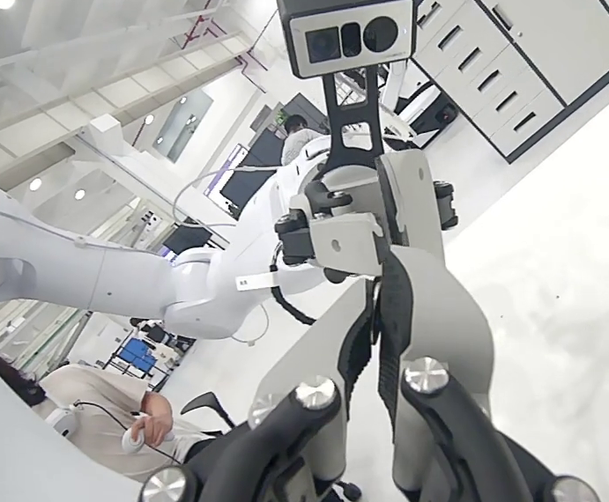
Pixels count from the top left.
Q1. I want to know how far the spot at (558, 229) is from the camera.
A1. Around 0.40 m.

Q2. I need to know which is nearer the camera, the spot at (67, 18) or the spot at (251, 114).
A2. The spot at (67, 18) is nearer.

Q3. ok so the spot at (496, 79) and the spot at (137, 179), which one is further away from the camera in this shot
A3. My answer is the spot at (137, 179).

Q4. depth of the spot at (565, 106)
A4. Around 1.93 m.

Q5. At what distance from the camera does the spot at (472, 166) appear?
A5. I'd estimate 2.58 m.

